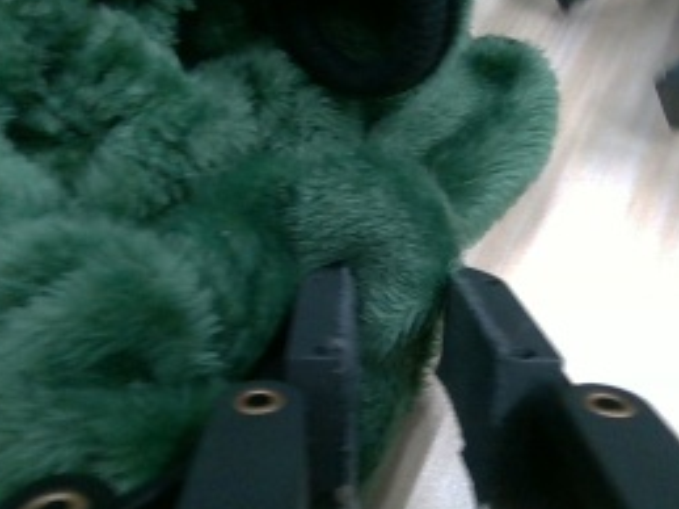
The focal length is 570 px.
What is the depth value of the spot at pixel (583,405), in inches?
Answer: 2.6 in
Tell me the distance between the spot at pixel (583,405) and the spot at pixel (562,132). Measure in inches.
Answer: 4.4 in
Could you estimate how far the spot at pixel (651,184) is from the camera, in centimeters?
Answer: 15.2 cm
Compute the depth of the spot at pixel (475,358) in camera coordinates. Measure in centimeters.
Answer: 8.1 cm
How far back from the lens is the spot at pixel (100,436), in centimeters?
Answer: 7.3 cm
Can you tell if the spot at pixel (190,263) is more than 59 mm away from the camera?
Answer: Yes
